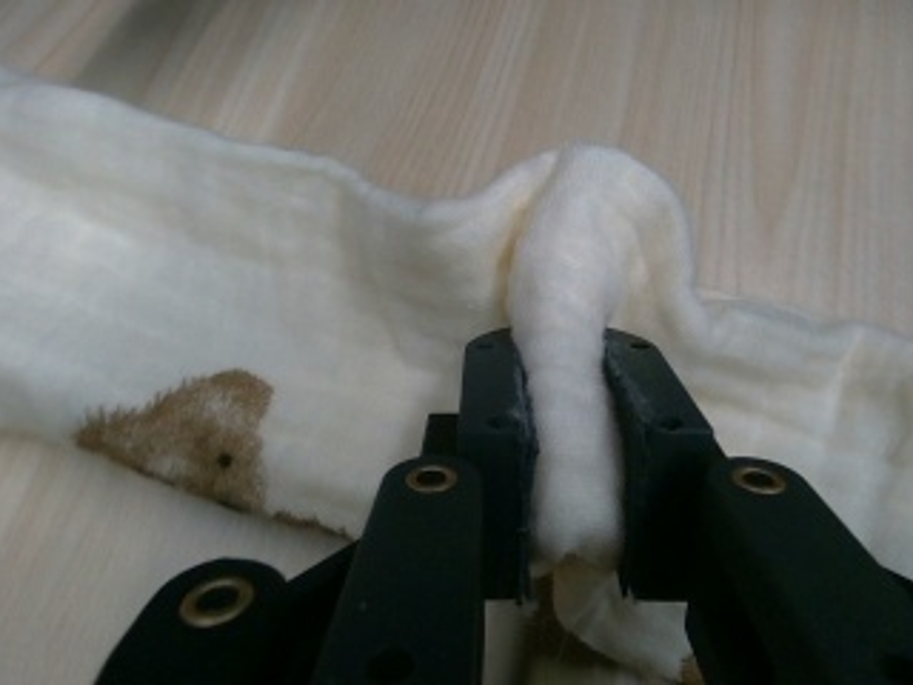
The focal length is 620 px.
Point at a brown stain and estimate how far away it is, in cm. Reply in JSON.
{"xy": [189, 440], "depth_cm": 8.7}
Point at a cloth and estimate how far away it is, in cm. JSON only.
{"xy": [189, 306], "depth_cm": 10.1}
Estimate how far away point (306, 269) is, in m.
0.10
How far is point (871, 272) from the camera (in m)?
0.14
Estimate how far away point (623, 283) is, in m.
0.11
